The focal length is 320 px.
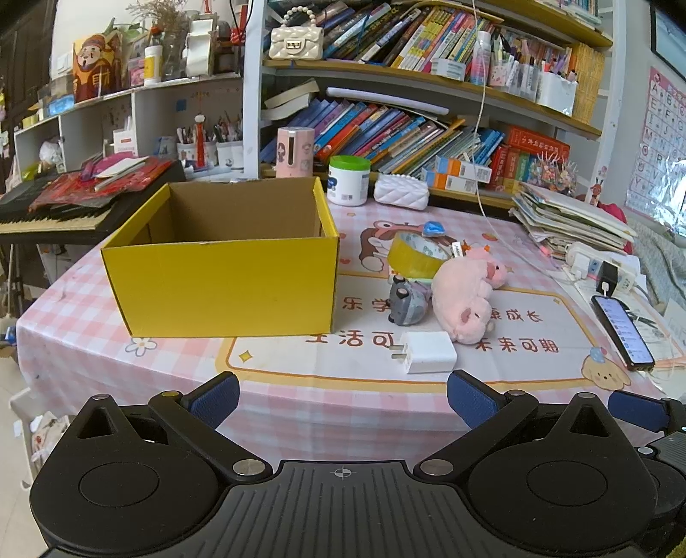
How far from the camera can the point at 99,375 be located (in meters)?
0.303

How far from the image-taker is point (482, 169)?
0.731m

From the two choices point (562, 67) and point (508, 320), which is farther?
point (562, 67)

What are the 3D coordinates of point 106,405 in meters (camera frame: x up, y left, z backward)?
(-0.033, 0.073, -0.073)

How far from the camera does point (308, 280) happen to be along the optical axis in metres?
0.310

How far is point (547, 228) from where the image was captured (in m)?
0.585

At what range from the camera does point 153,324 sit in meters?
0.310

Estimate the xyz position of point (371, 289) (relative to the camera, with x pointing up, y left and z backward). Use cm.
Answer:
(1.0, -3.6, -44.0)

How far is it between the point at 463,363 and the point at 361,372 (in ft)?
0.387

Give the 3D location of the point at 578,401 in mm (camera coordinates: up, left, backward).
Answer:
(-34, -75, -79)

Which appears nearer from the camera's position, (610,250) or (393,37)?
(610,250)

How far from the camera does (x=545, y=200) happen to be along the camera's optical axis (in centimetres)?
55.5

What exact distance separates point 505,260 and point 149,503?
0.634 m

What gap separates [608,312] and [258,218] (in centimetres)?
60.2

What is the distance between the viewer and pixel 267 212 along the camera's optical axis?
473 mm

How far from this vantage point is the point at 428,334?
1.089ft

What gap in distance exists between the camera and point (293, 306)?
32.6 centimetres

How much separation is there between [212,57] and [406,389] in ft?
2.647

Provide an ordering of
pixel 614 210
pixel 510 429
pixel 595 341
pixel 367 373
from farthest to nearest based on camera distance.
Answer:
pixel 614 210
pixel 595 341
pixel 367 373
pixel 510 429

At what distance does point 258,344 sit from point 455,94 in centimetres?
79.0

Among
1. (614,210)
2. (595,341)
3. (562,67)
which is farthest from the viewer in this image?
(614,210)

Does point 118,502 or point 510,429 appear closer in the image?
point 118,502

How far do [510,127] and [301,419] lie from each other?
89.7 cm
